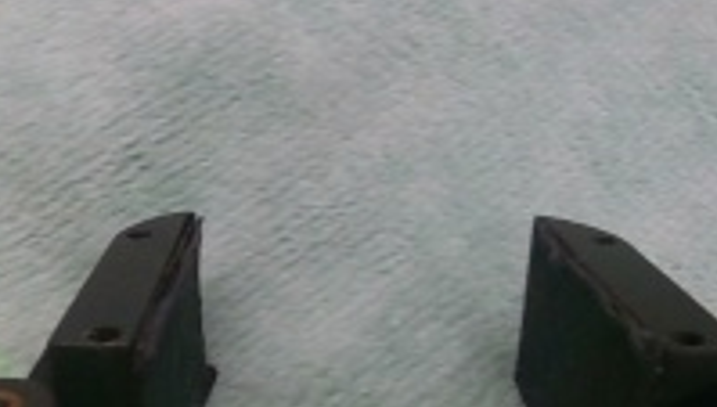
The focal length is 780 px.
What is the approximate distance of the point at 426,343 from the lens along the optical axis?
9.8 cm

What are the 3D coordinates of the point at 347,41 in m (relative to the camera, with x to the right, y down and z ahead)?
(-0.002, -0.026, 0.129)

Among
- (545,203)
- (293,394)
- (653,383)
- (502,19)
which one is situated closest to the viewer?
(653,383)

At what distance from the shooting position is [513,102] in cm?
12.6

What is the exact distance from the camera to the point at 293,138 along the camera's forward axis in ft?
0.378

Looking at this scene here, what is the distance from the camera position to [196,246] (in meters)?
0.091

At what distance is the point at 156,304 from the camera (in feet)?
0.254

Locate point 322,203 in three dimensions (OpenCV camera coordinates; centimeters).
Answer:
(-0.5, 0.0, 10.8)

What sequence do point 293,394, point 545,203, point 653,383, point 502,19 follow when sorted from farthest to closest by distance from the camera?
point 502,19 → point 545,203 → point 293,394 → point 653,383

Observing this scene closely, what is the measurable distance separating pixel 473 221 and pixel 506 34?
42 mm

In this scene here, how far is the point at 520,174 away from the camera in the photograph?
116 millimetres

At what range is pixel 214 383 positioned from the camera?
3.64 inches

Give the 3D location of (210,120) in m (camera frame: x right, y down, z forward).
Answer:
(-0.022, -0.012, 0.115)

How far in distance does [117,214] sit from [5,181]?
1.6 cm

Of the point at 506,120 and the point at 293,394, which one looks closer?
the point at 293,394

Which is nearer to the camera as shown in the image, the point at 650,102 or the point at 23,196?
the point at 23,196

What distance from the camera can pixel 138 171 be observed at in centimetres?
10.7

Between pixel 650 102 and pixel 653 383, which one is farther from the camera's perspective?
pixel 650 102

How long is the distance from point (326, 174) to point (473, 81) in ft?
0.105

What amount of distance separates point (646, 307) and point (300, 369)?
41mm

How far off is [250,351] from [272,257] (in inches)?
0.53

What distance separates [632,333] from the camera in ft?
0.239
